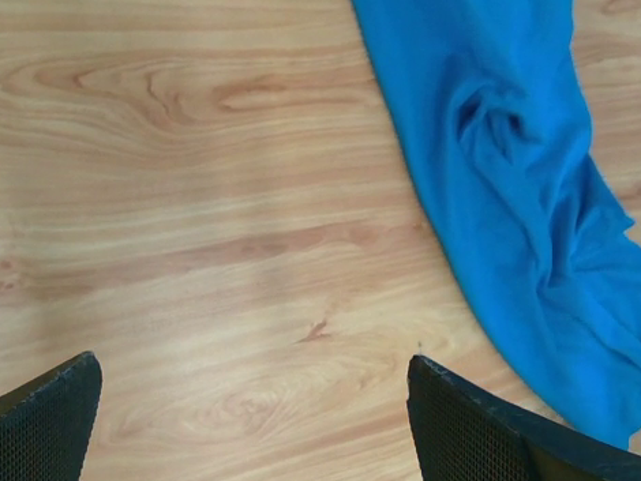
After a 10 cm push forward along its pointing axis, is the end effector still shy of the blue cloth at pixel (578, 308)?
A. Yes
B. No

A.

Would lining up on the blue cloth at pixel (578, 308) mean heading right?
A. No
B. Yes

B.

